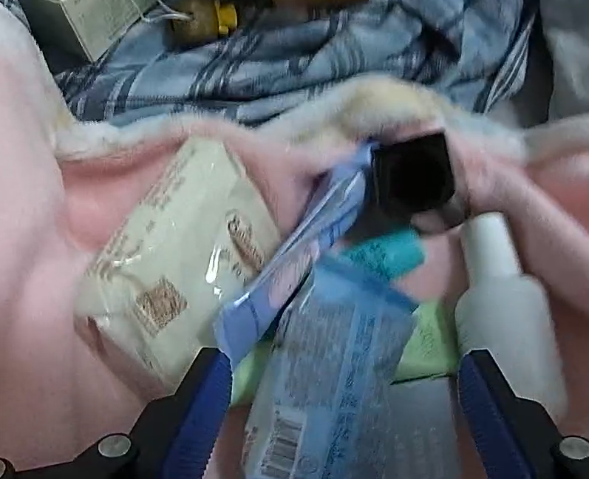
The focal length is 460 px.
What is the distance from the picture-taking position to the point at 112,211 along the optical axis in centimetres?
15.2

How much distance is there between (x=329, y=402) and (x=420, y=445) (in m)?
0.05

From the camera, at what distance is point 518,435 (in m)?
0.07

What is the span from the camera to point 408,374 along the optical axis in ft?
0.54

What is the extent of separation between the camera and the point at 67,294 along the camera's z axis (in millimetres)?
108

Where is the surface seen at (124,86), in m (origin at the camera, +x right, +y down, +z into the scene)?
(-0.074, -0.065, 0.178)

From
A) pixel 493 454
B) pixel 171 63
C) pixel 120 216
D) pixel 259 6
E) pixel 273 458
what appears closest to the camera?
pixel 493 454

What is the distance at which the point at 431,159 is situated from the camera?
0.16 meters

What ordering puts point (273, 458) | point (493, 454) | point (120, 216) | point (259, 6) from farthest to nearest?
point (259, 6) → point (120, 216) → point (273, 458) → point (493, 454)

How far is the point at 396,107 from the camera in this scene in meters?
0.18

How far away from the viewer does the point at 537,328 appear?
15.2cm

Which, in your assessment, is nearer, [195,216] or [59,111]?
[195,216]

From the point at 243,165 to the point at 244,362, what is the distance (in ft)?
0.22

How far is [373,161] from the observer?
174 millimetres

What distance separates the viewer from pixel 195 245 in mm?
135

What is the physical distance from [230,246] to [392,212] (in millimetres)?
65

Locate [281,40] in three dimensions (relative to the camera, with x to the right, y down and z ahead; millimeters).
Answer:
(-8, -93, 198)

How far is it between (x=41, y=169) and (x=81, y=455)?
8.8cm

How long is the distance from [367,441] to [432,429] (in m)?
0.04

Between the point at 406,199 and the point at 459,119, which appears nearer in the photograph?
the point at 406,199

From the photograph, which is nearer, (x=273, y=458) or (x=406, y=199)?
(x=273, y=458)

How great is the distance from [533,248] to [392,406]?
85mm

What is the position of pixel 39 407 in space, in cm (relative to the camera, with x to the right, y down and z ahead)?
(-6.1, 3.9, 9.0)
